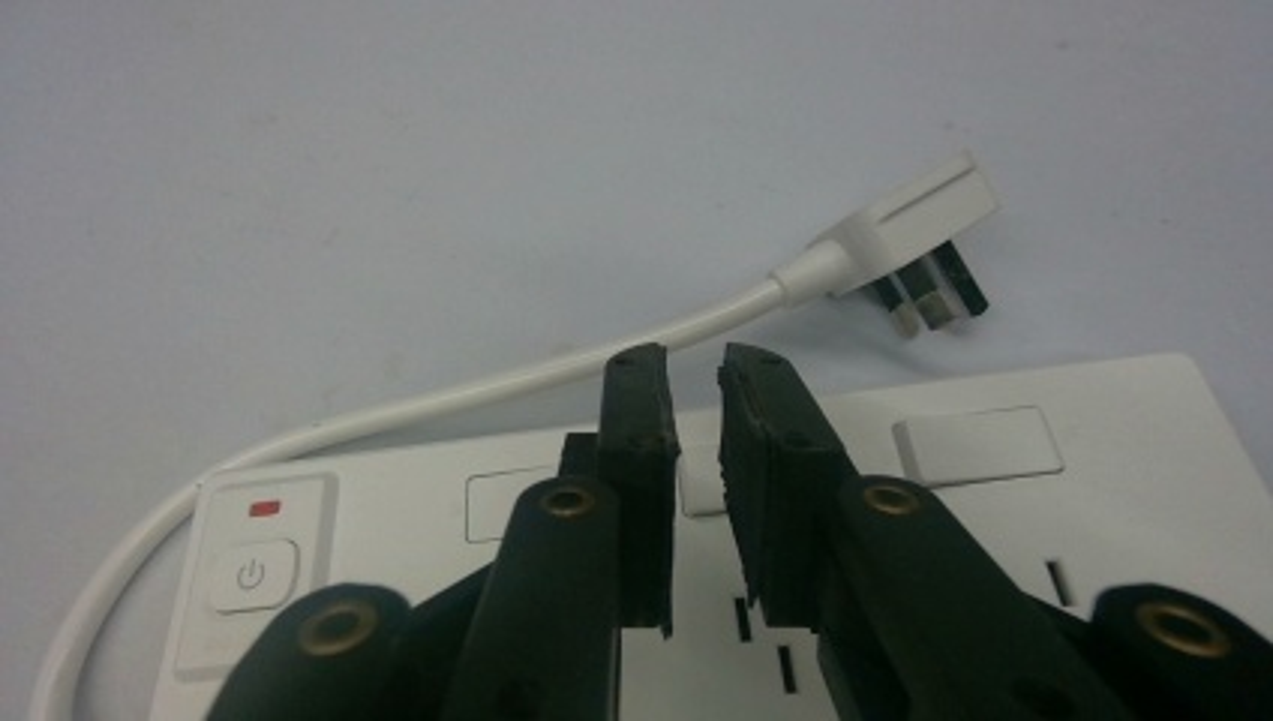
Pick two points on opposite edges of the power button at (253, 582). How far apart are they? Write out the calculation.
Physical size ≈ 1.2 cm
Opposite edges: (253, 545), (253, 608)
Apparent size = 608 − 545 = 63 px
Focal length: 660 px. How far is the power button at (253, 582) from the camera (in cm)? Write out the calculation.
Distance = focal length × physical size / apparent size = 660 × 1.2 / 63 = 12.6 cm
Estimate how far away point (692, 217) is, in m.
0.194
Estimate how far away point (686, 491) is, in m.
0.127
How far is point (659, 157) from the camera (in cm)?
20.6
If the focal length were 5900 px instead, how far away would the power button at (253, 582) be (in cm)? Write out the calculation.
Distance = focal length × physical size / apparent size = 5900 × 1.2 / 63 = 112.4 cm
